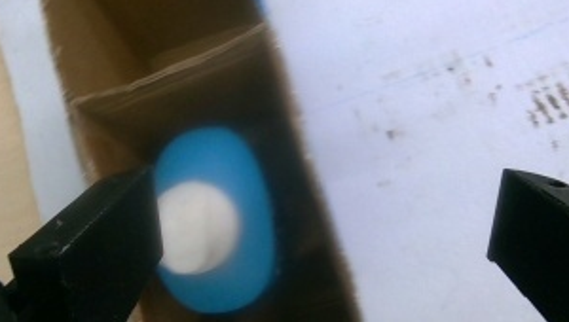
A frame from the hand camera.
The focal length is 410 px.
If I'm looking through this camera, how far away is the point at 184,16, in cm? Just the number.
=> 32.0
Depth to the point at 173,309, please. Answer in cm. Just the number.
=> 21.7
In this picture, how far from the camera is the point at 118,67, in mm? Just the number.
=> 271
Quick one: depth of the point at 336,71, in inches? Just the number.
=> 13.9
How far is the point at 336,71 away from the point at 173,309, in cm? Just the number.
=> 23.1
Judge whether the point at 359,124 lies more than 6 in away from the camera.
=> yes
